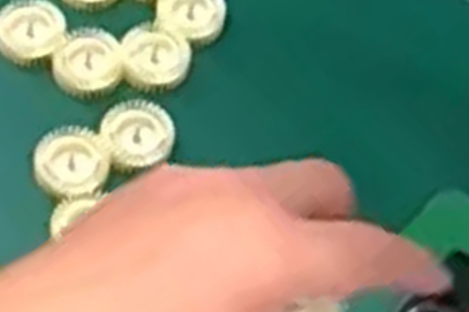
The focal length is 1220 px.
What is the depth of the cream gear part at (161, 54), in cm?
55.4
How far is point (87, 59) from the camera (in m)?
0.543
